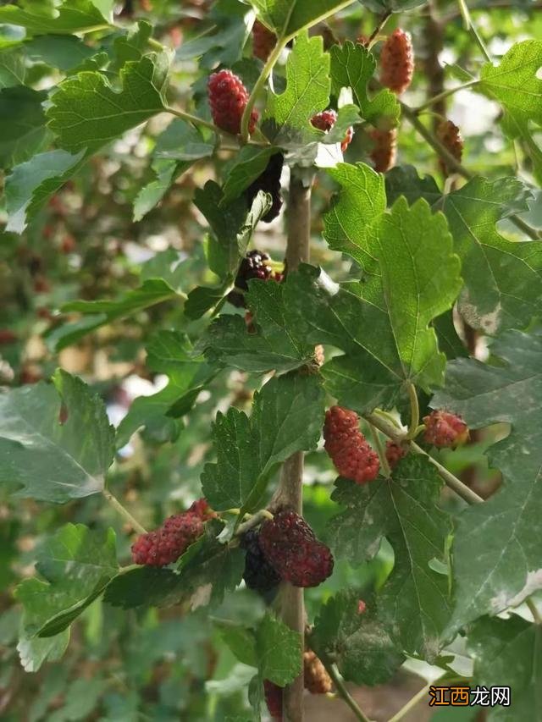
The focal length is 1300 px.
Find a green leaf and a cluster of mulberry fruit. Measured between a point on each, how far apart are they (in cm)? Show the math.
Green leaf: at (410, 546), depth ≈ 35.9 cm
Cluster of mulberry fruit: at (172, 537), depth ≈ 37.5 cm
Offset across the image ≈ 6.7 cm
Depth offset = 37.5 - 35.9 = 1.6 cm
Distance = √(offset across the image² + depth offset²) = √(6.7² + 1.6²) = 6.9 cm
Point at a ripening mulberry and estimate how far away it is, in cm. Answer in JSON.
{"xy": [295, 549], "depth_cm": 36.9}
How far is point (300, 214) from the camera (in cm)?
40.2
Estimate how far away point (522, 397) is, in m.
0.347
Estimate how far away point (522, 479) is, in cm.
33.3
